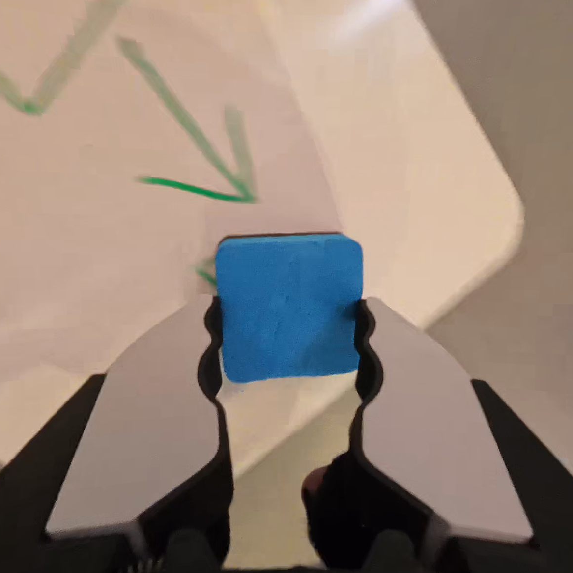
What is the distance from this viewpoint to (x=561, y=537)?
57 millimetres

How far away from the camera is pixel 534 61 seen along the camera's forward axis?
15.5 cm

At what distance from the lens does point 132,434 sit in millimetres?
75

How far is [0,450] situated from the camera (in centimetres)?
15.4

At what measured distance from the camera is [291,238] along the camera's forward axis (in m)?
0.135

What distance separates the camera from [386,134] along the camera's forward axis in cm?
15.3

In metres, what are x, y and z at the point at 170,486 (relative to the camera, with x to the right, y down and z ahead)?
(-0.020, 0.034, 0.064)

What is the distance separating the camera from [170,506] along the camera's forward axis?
0.061m

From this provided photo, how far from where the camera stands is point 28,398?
152mm

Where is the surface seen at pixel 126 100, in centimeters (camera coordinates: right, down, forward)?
(-5.3, -6.0, 13.9)

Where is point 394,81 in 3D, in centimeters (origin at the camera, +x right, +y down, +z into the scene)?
(3.9, -7.1, 15.0)

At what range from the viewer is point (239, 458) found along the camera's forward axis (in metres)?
0.170

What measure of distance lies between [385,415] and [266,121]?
0.110m
